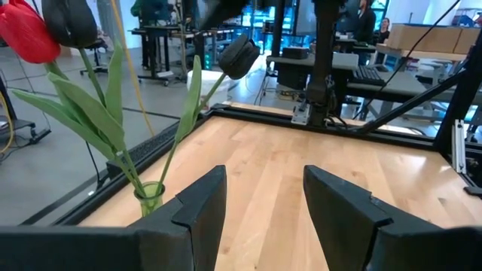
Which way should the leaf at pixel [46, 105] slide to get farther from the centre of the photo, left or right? left
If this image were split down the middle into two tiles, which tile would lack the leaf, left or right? right
